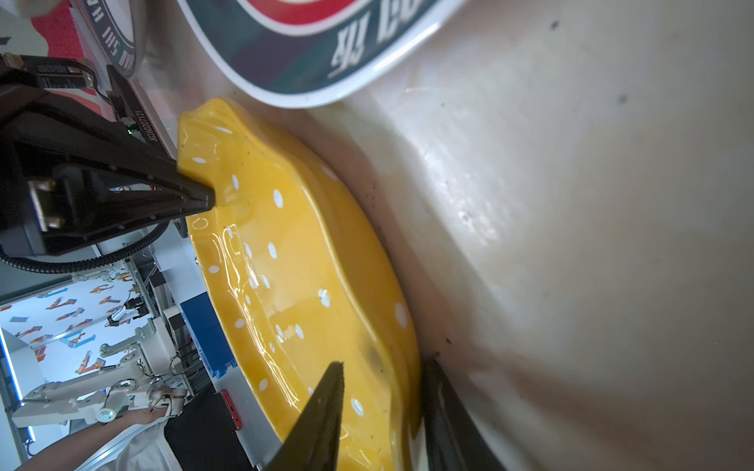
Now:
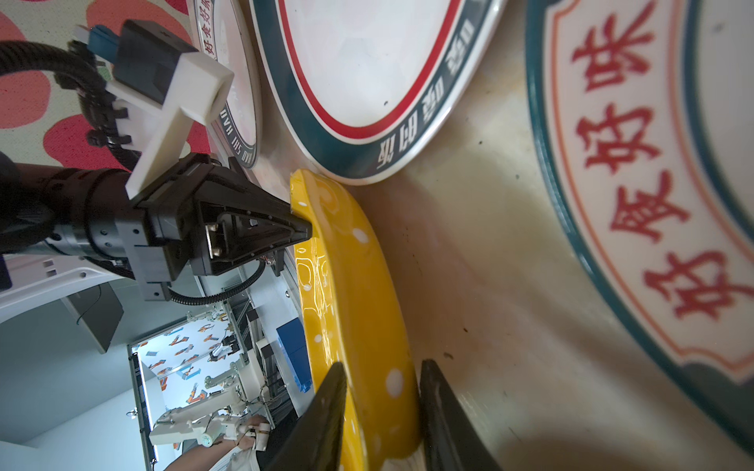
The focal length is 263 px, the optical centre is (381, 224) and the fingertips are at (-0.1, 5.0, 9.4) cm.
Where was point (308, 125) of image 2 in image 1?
[218, 6]
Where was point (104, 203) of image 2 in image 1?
out of view
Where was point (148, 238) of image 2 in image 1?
out of view
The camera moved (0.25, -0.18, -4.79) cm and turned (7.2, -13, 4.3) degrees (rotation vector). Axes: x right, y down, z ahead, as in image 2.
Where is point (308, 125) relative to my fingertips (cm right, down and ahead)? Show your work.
Match in image 1: (218, 6)
Lens distortion: small
With the camera's turn undone = (218, 6) rotated by (-7.2, 13, -4.3) degrees = (289, 83)
Shift in y = 83 - 125 = -42 px
Pixels from centre = 83 - 224 = -141 px
Depth = (focal length · move down - pixels from centre · move ahead) / shift = (263 · (-0.18) - (-141) · (-4.79)) / (-42) = (-47.34 - 675.39) / (-42) = -722.73 / (-42) = 17.2 cm
Right of the camera ≈ -4.8 cm
Down from the camera ≈ -6.1 cm
From the fingertips = (right, down, depth) - fingertips = (-4.8, -6.1, 17.2) - (-0.1, 5.0, 9.4) = (-4.7, -11.1, 7.8) cm
Is that point where the fingertips would close? no
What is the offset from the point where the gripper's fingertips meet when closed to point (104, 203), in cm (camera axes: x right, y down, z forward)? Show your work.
Match in image 1: out of view, so can't triangulate
Estimated depth ≈ 16.4 cm
Right of the camera = (x - centre x) · depth / focal length = (104 - 381) · 16.4 / 263 = -17.3 cm
Down from the camera = (y - centre y) · depth / focal length = (203 - 224) · 16.4 / 263 = -1.3 cm
From the fingertips = (right, down, depth) - fingertips = (-17.3, -1.3, 16.4) - (-0.1, 5.0, 9.4) = (-17.2, -6.3, 7.0) cm
Is that point where the fingertips would close? no
